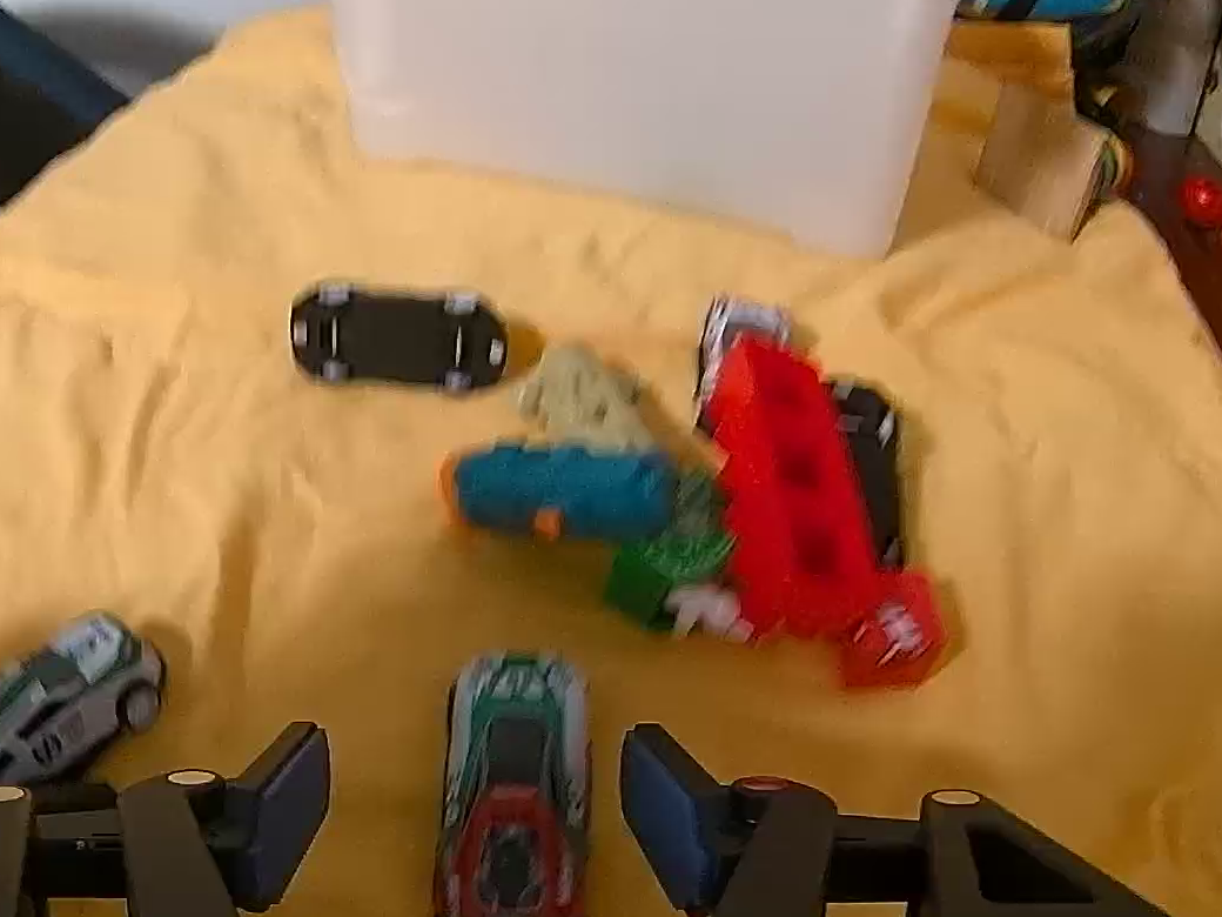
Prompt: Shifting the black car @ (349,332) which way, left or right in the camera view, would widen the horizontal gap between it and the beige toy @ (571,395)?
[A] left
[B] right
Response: A

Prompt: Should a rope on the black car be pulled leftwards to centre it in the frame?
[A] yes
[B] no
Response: B

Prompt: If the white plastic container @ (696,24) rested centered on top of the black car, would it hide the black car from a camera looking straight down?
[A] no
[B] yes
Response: B

